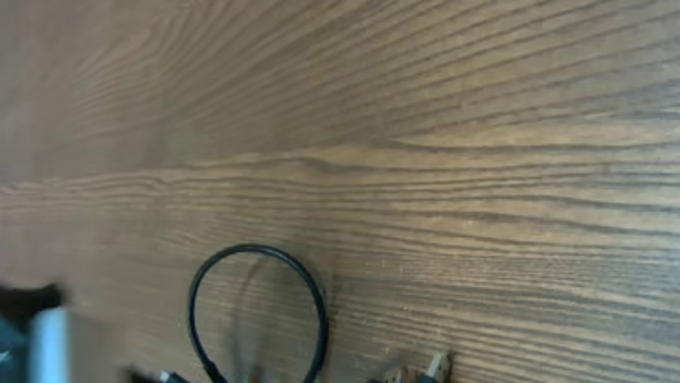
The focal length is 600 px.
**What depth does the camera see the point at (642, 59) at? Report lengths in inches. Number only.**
8.6

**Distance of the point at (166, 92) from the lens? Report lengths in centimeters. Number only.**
51.4

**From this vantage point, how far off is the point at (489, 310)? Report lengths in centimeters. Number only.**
26.2

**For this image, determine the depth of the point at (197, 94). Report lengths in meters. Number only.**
0.475

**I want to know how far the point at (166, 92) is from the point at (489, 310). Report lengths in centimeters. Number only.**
35.2

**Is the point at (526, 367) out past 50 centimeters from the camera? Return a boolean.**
False

